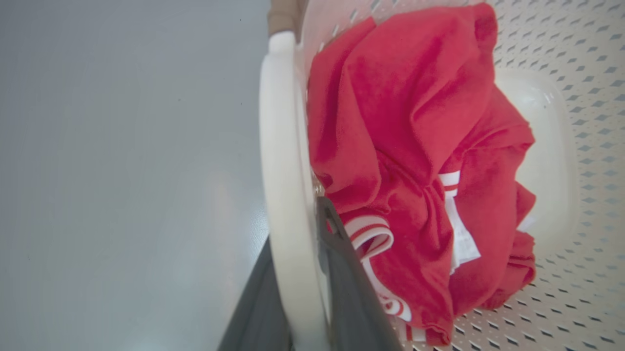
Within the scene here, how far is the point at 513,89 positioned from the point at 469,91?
142mm

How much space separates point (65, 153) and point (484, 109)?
0.321 metres

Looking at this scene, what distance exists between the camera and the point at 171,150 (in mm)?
207

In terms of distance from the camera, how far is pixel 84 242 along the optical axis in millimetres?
201

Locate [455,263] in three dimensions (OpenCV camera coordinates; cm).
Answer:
(8.7, 5.7, 14.3)

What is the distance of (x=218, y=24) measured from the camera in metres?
0.210

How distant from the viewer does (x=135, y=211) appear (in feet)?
0.667

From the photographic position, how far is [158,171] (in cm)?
20.6

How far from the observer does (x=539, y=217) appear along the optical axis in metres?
0.224

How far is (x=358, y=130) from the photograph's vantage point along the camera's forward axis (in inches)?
4.35

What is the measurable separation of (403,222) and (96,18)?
1.005ft

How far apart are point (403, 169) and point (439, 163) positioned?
1.9cm

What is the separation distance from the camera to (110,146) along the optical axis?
0.204 m

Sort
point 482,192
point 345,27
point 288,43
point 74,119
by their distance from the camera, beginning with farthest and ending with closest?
1. point 74,119
2. point 482,192
3. point 345,27
4. point 288,43

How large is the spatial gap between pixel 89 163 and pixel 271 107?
0.765ft

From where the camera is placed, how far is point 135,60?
0.207 metres

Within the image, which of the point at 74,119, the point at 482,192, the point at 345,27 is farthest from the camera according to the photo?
the point at 74,119

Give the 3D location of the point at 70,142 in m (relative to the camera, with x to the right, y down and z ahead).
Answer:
(-0.213, -0.024, 0.203)

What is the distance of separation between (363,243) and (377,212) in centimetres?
1.8

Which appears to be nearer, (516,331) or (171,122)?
(516,331)

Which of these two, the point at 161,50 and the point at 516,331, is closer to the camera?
the point at 516,331

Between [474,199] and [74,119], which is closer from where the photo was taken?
[474,199]

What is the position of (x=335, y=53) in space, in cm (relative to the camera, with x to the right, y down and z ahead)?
(1.1, -5.5, 11.2)
